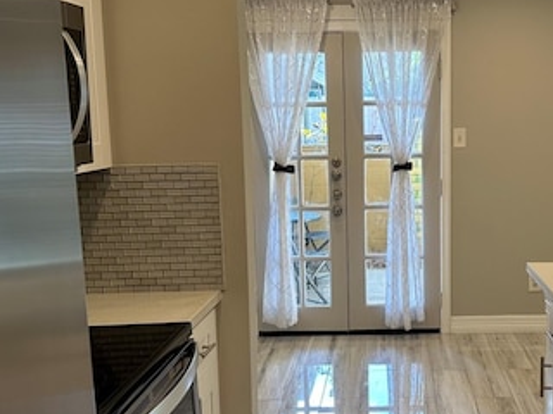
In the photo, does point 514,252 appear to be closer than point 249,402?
No

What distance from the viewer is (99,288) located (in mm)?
2527

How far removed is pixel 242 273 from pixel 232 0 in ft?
2.93

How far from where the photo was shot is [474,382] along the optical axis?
3890mm

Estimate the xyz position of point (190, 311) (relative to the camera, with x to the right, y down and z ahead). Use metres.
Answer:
(-0.25, 0.31, 2.17)

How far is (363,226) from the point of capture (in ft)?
15.8

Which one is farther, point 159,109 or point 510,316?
point 510,316

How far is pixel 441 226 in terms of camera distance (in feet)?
15.6

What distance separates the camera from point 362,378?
4.06 m

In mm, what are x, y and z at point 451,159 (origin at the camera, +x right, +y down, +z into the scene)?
(1173, -320, 4648)

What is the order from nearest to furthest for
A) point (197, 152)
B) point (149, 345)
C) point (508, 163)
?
point (149, 345)
point (197, 152)
point (508, 163)

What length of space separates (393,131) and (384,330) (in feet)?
4.54

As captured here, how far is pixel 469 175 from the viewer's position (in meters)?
4.65

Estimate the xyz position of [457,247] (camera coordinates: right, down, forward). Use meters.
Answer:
(1.23, 0.28, 4.71)

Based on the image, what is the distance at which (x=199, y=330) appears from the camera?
7.30 feet

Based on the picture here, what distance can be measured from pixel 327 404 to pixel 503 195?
1918 millimetres

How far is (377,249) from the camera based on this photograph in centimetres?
486

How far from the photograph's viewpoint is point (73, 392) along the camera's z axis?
0.99 metres

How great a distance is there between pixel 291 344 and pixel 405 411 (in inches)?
54.0

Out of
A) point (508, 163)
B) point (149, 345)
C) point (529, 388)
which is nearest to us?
point (149, 345)

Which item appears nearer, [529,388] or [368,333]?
[529,388]

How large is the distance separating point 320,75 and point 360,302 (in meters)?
1.58

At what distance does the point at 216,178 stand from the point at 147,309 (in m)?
0.48
